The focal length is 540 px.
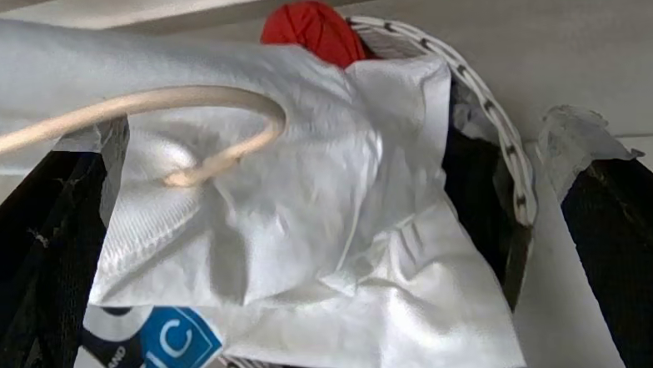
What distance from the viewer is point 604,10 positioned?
0.70 m

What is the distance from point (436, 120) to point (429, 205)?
6.8 cm

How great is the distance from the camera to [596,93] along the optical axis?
0.70 metres

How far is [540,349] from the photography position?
2.383 feet

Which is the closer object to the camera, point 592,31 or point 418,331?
point 418,331

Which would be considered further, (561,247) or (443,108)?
(561,247)

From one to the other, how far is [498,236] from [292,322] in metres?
0.19

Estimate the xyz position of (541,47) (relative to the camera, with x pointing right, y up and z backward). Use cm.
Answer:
(28.9, 18.4, -73.2)

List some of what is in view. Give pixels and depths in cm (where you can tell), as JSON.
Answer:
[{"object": "red cloth", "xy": [316, 30], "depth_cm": 48.2}, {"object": "white shirt", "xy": [272, 229]}, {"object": "thin pale hook", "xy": [159, 99]}]

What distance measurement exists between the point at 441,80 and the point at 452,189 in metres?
0.09

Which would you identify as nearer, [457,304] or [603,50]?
[457,304]

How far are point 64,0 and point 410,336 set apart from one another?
0.83 metres

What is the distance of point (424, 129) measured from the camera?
433 millimetres

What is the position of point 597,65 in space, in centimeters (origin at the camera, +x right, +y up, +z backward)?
(34.7, 15.3, -70.3)

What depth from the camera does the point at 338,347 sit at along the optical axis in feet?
1.26

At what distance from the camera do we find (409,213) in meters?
0.41

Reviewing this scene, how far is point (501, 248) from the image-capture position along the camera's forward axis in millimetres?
452

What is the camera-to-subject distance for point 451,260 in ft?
1.31
